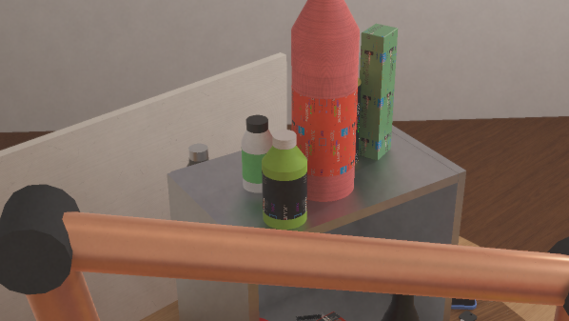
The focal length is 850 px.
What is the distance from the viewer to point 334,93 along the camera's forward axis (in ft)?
3.570

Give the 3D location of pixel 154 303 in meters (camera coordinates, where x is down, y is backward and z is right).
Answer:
(0.313, -1.888, -0.284)

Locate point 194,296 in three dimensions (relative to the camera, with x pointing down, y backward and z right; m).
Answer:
(0.202, -1.277, -0.133)

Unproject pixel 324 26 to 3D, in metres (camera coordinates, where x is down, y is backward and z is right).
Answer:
(-0.166, -1.052, 0.050)

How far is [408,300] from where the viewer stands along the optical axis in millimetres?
1187

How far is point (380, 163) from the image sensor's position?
125.8cm

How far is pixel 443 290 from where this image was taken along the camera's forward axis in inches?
32.76

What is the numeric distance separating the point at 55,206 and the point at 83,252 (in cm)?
5.0

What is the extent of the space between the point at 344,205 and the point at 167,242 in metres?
0.422

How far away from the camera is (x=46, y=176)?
5.164ft

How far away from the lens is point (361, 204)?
116.0 cm

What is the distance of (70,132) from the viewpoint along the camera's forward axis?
1576mm

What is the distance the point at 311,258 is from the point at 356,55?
0.369 meters

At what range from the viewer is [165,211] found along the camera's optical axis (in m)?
1.810

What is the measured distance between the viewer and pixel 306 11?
1.064 meters
